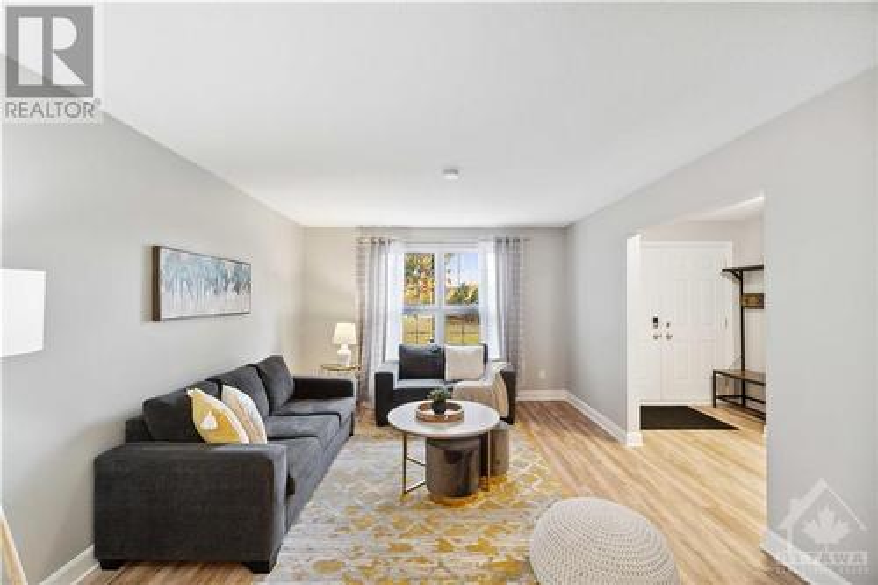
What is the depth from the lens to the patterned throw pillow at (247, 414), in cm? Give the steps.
Opposite edges: (224, 384), (264, 444)
Physical size parallel to the image plane ≈ 47.0 cm
Size in pixels = √((264 − 224)² + (444 − 384)²) = 72 px
Focal length ≈ 410 px
Distance from the camera = focal length × physical size / size in pixels = 410 × 47.0 / 72 = 267.6 cm
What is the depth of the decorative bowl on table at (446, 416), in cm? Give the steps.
Opposite edges: (415, 411), (463, 411)
Physical size parallel to the image plane ≈ 37.3 cm
Size in pixels = 463 − 415 = 48 px
Distance from the camera = focal length × physical size / size in pixels = 410 × 37.3 / 48 = 318.6 cm
